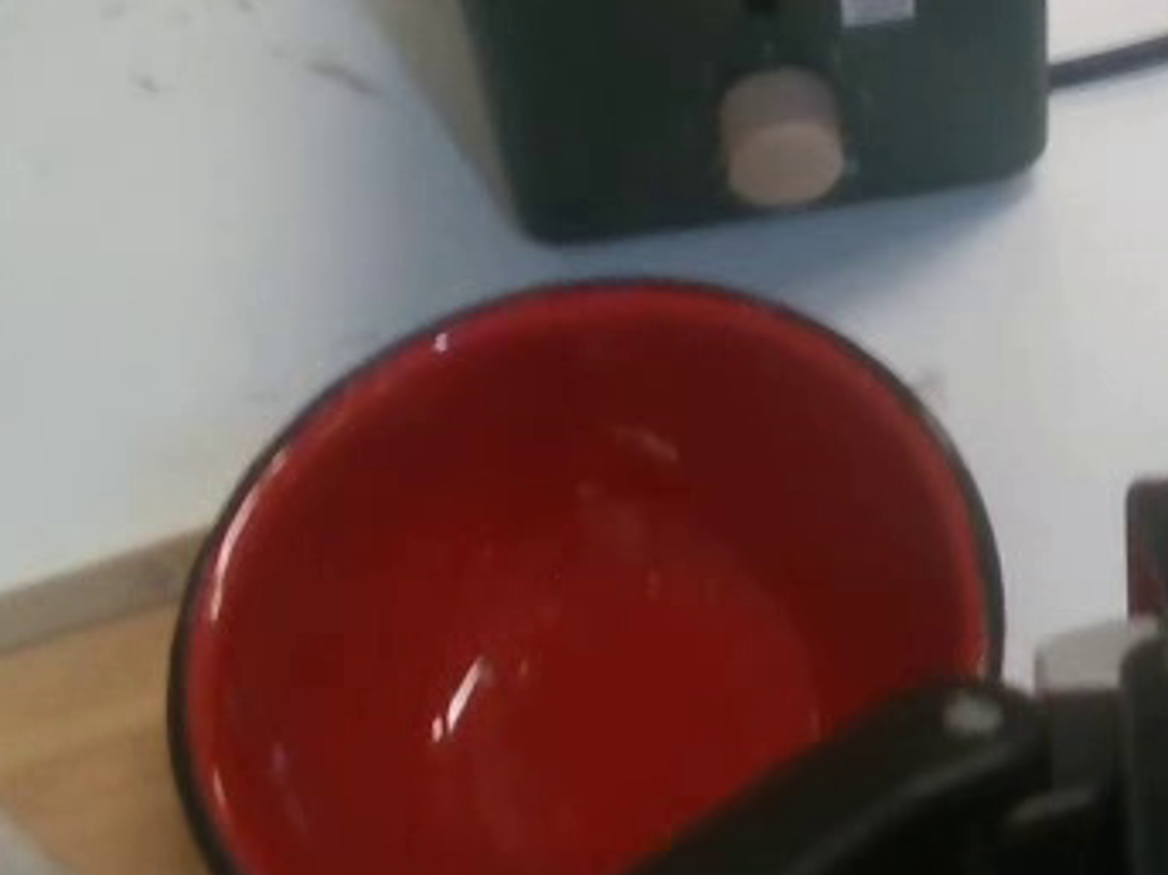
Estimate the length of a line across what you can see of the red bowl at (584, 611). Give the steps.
Physical size ≈ 15.2 cm
Opposite edges: (190, 800), (900, 389)
Apparent size = √((900 − 190)² + (800 − 389)²) = 820 px
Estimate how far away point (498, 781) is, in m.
0.42
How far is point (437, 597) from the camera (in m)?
0.43
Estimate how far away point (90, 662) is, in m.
0.46
